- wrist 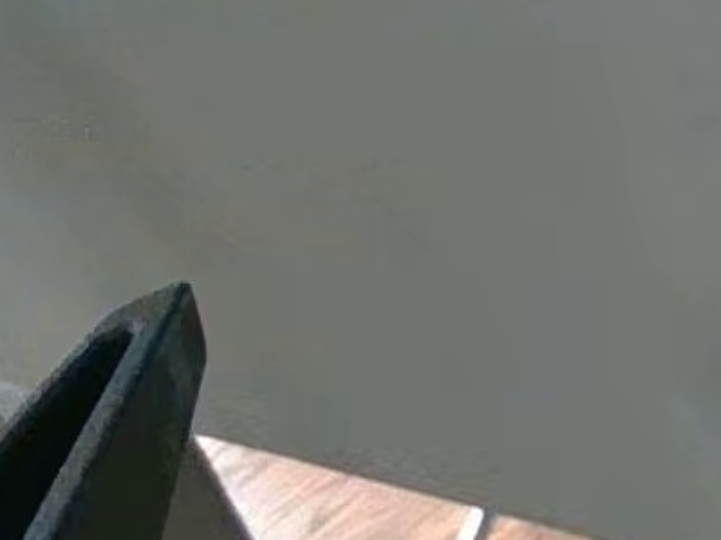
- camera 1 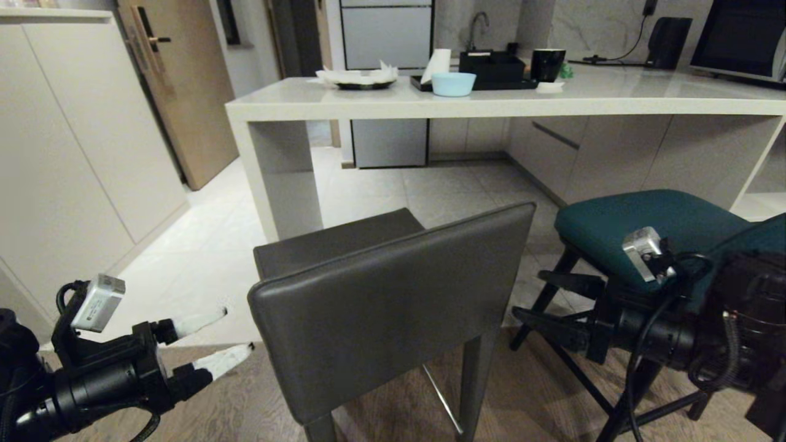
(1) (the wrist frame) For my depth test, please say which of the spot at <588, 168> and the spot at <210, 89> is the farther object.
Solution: the spot at <210, 89>
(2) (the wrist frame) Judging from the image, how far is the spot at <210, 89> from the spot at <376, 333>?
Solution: 2.8 inches
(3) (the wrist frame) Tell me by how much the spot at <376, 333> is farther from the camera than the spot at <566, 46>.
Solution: 3.8 inches
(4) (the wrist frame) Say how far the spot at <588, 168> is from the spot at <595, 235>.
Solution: 0.7 inches
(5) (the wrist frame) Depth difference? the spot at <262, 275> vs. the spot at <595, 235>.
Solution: 2.8 inches
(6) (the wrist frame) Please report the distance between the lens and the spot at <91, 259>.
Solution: 12.7 inches
